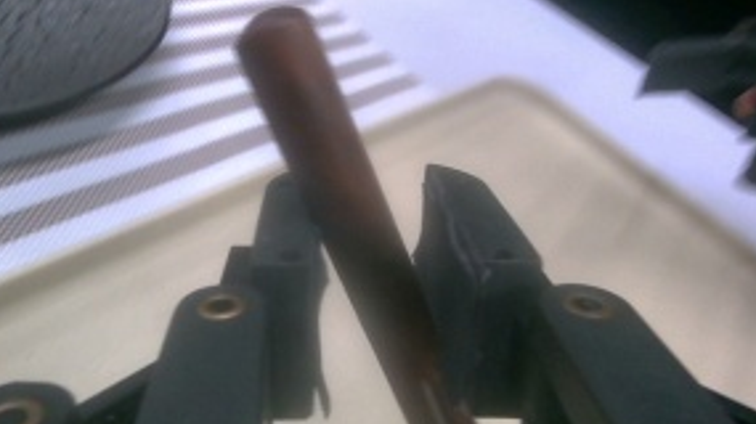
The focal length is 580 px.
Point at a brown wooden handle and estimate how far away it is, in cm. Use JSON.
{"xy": [324, 128], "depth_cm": 7.9}
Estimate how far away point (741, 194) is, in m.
0.399
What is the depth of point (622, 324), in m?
0.066
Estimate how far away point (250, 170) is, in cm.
24.7
